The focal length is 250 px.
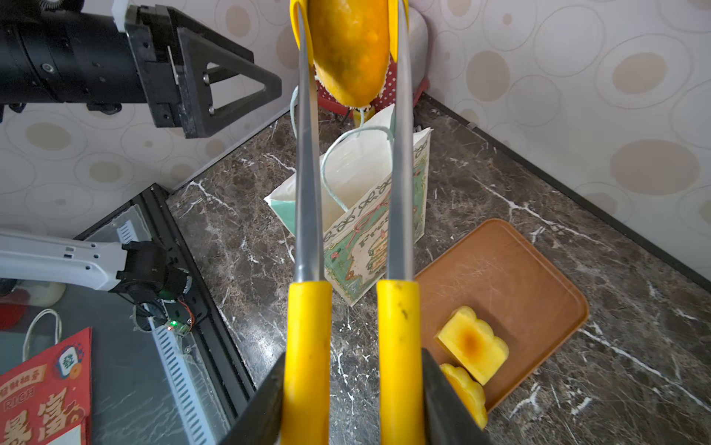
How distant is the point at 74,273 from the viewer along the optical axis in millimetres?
379

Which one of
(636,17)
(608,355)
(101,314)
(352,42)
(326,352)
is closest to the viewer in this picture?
(326,352)

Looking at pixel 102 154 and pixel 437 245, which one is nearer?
pixel 437 245

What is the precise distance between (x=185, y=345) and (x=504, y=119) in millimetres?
837

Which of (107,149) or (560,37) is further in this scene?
(107,149)

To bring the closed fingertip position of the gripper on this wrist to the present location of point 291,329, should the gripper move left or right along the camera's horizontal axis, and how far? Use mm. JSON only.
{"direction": "left", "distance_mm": 19}

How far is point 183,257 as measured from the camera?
0.576 meters

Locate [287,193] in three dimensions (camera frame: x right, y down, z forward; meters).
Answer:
(-0.078, -0.030, 0.293)

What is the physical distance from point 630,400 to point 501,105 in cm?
55.0

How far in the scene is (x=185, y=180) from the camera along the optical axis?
0.731 metres

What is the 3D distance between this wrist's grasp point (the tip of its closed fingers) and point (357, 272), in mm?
319

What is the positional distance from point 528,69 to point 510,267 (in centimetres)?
36.6

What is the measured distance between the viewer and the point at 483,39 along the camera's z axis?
525mm

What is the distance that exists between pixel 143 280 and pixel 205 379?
0.669ft

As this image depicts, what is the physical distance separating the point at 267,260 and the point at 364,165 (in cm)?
35.9

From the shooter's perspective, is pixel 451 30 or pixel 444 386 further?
pixel 451 30

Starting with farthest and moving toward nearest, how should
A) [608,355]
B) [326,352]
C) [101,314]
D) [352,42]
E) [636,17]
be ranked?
[101,314] > [608,355] > [636,17] > [352,42] > [326,352]

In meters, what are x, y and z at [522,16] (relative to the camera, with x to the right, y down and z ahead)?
(0.305, -0.344, 0.449)

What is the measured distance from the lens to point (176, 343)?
50.0cm

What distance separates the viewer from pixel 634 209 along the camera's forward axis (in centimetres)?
48.7

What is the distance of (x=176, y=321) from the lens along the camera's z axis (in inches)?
19.88

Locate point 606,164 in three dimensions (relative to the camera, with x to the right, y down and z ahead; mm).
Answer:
(490, -102, 482)

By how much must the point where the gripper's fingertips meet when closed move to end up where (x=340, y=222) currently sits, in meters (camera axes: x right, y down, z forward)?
(-0.016, -0.049, 0.181)

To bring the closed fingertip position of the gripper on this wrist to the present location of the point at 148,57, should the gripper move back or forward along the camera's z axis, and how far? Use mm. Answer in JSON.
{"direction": "forward", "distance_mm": 80}

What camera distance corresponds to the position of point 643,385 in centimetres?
38.9

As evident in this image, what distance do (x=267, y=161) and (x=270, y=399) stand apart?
26.34 inches

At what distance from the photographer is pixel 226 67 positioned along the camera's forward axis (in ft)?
0.621
